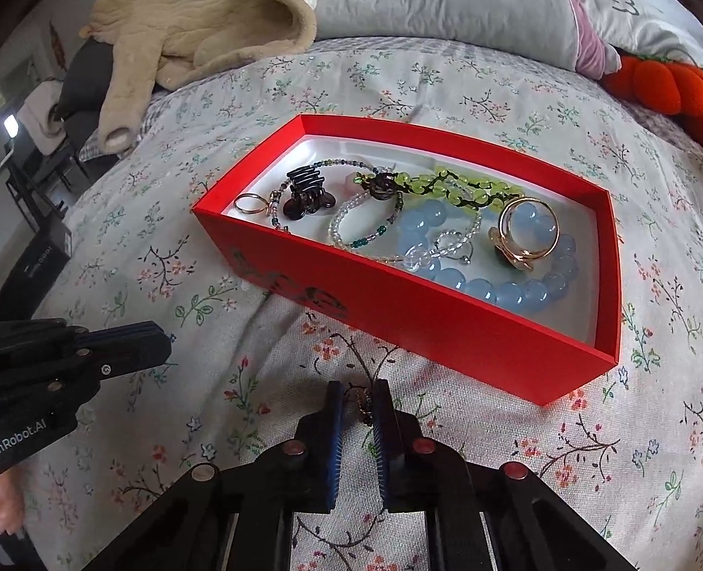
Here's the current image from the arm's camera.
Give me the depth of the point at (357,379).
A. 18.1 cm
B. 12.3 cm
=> B.
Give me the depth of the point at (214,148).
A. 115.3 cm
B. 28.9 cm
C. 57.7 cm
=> B.
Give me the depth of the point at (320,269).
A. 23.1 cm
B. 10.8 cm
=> B.
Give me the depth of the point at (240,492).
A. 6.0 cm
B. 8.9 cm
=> A.
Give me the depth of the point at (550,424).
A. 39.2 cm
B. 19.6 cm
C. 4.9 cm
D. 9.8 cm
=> D.
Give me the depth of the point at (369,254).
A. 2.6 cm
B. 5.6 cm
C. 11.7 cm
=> C.
